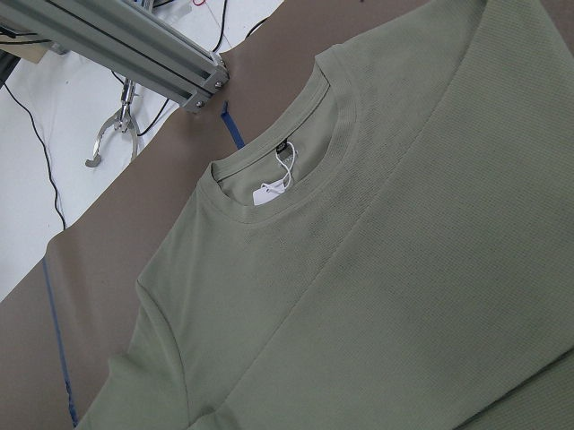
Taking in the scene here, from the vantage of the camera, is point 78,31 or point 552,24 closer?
point 552,24

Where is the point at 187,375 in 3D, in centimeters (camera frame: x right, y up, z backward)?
(-10.8, -17.5, -44.7)

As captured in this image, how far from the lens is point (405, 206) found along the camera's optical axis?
343 mm

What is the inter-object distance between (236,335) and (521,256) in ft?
0.879

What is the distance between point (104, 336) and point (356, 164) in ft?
1.301

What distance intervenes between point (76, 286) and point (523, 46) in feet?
1.962

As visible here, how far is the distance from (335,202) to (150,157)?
0.283 meters

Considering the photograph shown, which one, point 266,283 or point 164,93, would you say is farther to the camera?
point 164,93

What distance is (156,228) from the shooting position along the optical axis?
0.513 meters

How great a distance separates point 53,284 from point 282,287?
0.416m

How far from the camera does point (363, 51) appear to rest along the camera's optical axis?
390 mm

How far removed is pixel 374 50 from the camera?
0.384 meters

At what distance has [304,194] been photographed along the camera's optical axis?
1.314ft

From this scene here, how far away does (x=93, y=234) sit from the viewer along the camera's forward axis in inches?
23.03

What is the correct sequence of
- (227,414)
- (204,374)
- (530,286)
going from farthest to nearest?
1. (204,374)
2. (227,414)
3. (530,286)

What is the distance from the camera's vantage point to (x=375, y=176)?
0.364 meters

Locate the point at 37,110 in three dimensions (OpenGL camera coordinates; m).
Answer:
(-0.592, 0.244, -0.976)

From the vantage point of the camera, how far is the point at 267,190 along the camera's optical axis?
426 millimetres

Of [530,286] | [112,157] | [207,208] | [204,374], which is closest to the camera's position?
[530,286]

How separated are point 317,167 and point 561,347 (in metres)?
0.238

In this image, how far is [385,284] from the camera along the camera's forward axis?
0.342 m

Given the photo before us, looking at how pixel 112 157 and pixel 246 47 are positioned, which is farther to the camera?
pixel 112 157

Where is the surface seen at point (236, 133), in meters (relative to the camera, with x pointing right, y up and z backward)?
(-0.058, 0.091, -0.464)
